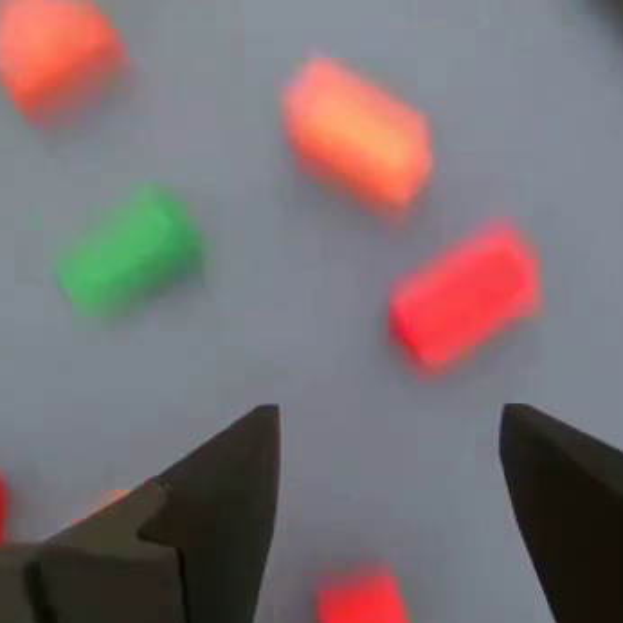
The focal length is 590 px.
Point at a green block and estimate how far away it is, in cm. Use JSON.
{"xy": [141, 249], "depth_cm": 24.6}
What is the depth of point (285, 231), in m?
0.264
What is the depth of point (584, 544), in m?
0.077
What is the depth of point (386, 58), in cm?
28.2
